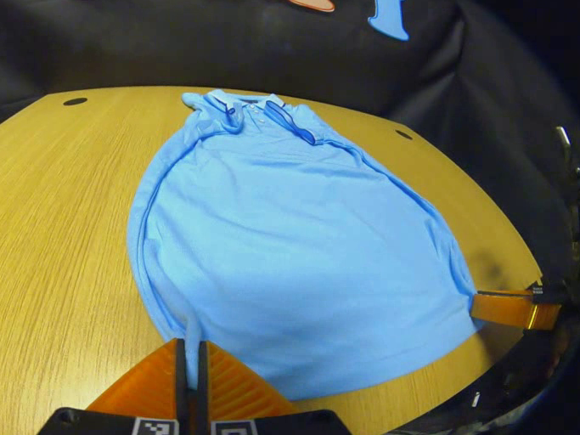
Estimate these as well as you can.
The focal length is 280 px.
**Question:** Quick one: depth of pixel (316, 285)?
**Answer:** 0.196 meters

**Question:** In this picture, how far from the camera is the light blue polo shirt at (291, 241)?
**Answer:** 0.223 meters

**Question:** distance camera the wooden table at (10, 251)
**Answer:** 0.122 meters

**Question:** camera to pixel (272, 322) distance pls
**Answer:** 0.163 meters

